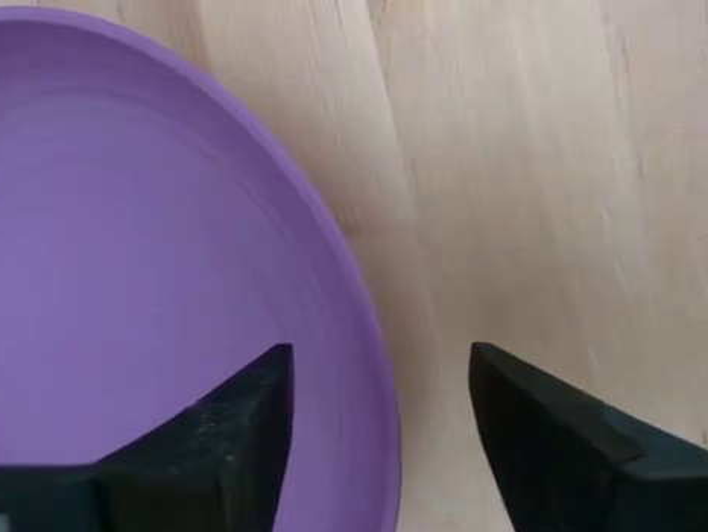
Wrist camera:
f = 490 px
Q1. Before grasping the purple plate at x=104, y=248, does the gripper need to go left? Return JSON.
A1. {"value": true}

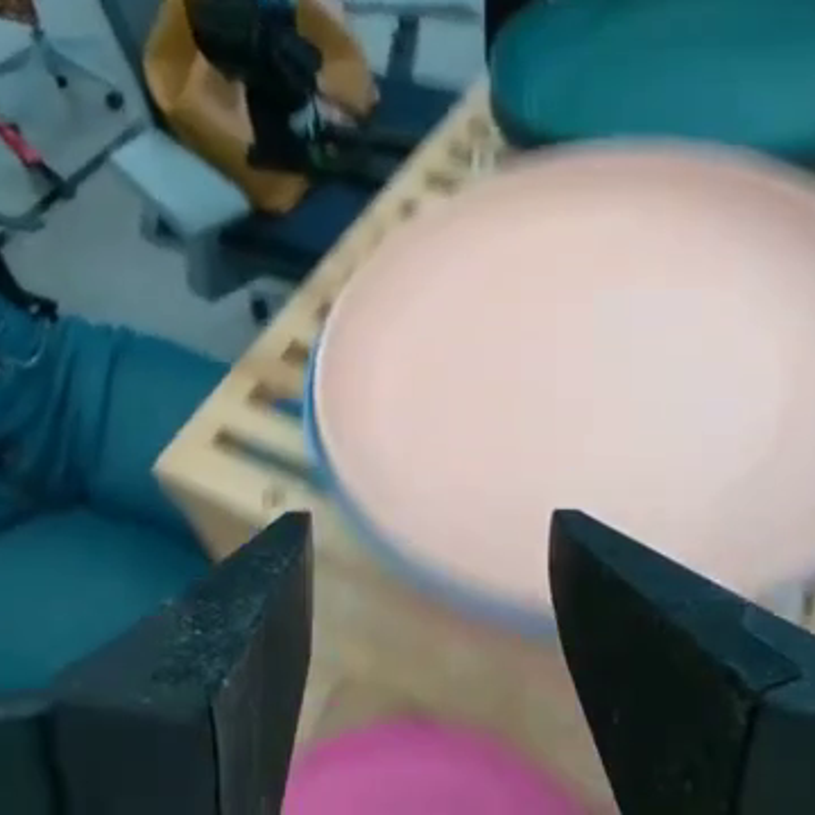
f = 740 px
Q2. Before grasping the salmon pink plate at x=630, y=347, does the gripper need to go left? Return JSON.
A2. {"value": false}

